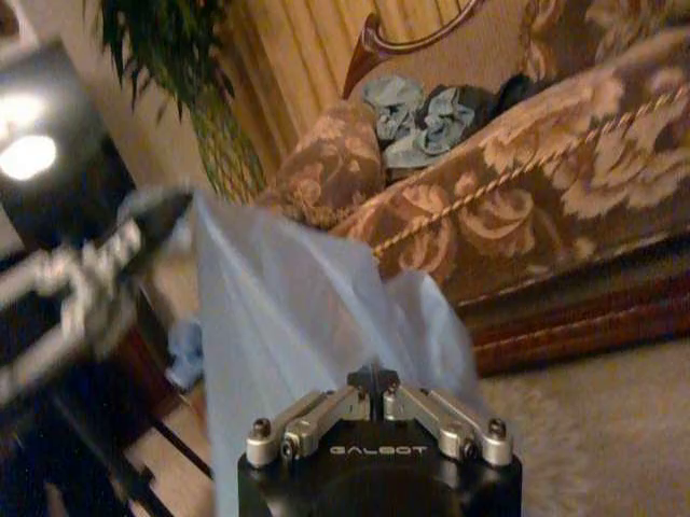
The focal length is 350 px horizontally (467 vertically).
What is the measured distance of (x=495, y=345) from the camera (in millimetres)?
861

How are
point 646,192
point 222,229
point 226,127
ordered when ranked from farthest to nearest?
point 226,127, point 646,192, point 222,229

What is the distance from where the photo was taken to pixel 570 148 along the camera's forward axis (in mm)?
616

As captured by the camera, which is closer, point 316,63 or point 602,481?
point 602,481

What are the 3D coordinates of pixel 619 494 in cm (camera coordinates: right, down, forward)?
(46.8, 29.7, 60.4)

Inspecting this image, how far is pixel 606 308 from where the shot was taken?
740 millimetres

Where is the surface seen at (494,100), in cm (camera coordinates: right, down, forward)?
(49.9, -42.9, 120.0)

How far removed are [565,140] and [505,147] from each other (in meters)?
0.109

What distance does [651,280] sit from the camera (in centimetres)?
69.0

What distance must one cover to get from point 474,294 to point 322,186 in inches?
18.94

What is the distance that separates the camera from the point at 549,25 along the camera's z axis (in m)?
1.071

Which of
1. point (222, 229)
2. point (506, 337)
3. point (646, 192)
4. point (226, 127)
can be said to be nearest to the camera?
point (222, 229)

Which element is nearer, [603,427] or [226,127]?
[603,427]

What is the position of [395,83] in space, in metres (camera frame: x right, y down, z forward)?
(0.196, -0.589, 1.498)

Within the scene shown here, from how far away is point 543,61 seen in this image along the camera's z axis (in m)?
1.093

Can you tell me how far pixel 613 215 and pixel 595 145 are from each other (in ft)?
0.316

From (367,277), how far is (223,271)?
3.63 inches

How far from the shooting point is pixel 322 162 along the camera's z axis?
102.9 cm

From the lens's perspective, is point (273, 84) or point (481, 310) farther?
point (273, 84)

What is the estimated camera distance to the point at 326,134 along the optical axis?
3.726 ft

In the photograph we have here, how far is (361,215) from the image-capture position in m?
0.917

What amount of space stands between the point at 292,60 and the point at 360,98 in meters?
0.974

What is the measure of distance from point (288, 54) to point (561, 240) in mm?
2157
